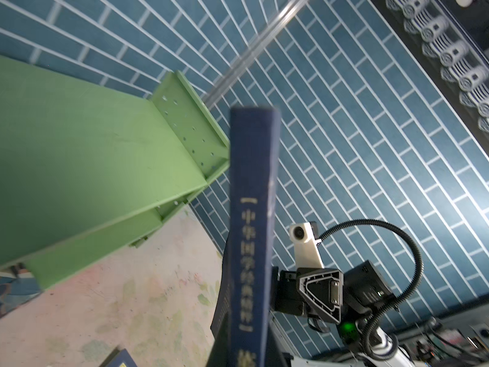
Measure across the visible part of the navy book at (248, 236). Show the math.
Real span ~ 1.1 cm
Endpoints: (229, 236), (272, 237)
Span in pixels = sqrt((272 - 229)**2 + (237 - 236)**2) = 43 px
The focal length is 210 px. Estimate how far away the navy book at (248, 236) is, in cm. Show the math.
Depth = focal length * real span / span in pixels = 210 * 1.1 / 43 = 5.4 cm
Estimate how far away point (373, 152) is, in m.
0.641
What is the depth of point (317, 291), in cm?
28.3
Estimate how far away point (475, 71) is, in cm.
53.3
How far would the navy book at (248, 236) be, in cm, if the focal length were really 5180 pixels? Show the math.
Depth = focal length * real span / span in pixels = 5180 * 1.1 / 43 = 132.5 cm
